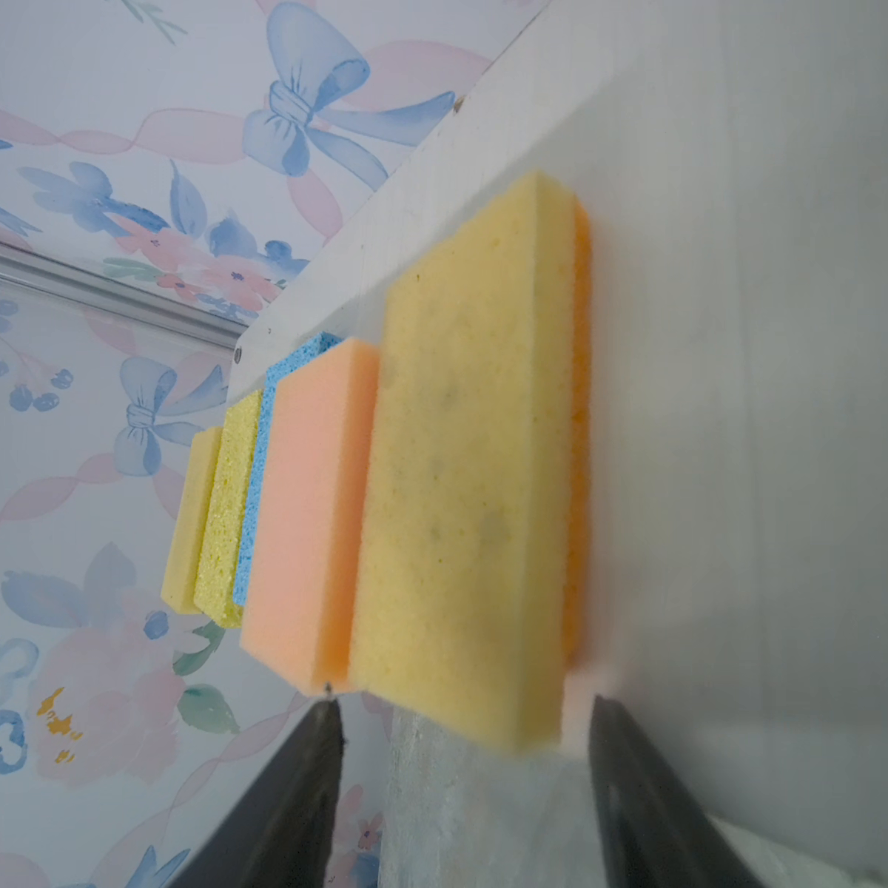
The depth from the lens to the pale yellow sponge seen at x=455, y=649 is 10.8 cm.
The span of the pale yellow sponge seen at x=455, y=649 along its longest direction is 11.4 cm.
